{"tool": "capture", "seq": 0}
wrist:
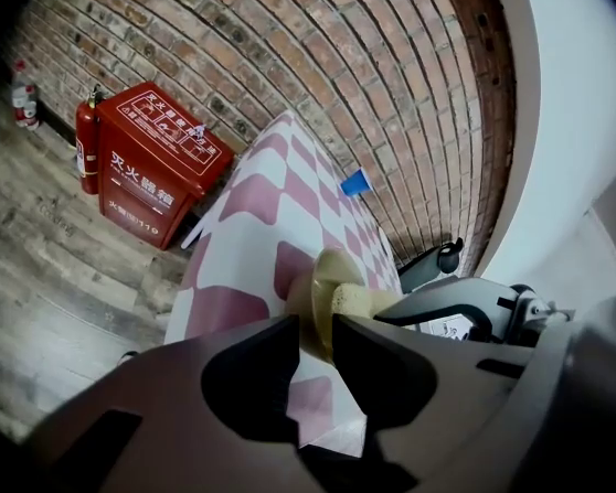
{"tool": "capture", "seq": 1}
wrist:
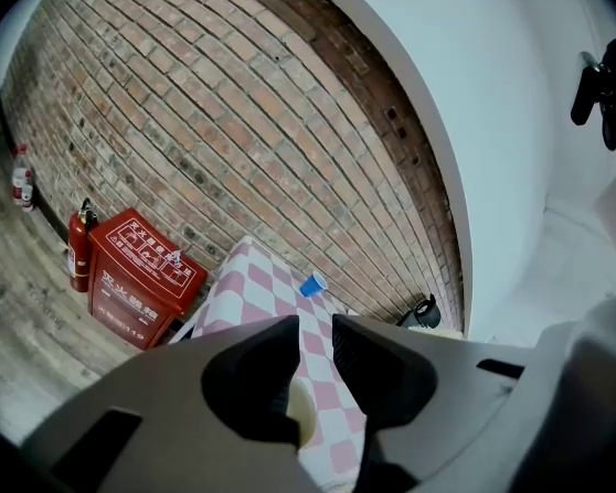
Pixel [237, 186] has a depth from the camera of 47.7 cm.
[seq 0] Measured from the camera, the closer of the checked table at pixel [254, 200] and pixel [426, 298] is pixel [426, 298].
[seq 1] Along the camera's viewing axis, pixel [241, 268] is 40.9 cm out.
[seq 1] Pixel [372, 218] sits 61.8 cm from the camera.
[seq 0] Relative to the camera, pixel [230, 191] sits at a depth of 20.8 cm.
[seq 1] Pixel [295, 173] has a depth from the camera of 48.8 cm.
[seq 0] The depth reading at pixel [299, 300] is 12.6 cm.
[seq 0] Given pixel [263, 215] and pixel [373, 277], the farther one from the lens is pixel [373, 277].
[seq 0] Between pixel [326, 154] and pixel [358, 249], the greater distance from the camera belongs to pixel [326, 154].
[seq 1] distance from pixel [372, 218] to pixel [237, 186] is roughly 49.5 cm
